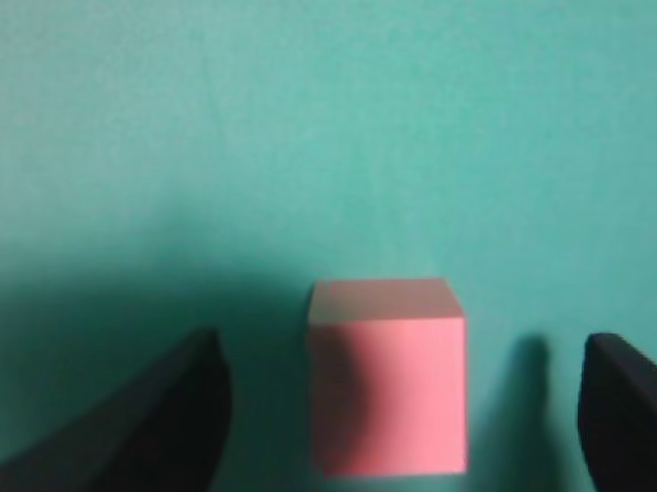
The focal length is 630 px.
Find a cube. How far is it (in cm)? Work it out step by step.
Position in the image: (386, 375)
Opposite edges: (385, 280), (389, 476)
Apparent size = √((389 - 385)² + (476 - 280)²) = 196 px
Real size ≈ 4.0 cm
Distance = focal length · real size / apparent size = 630 · 4.0 / 196 = 12.9 cm
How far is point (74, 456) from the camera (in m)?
0.075
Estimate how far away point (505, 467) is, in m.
0.156
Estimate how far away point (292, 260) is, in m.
0.144
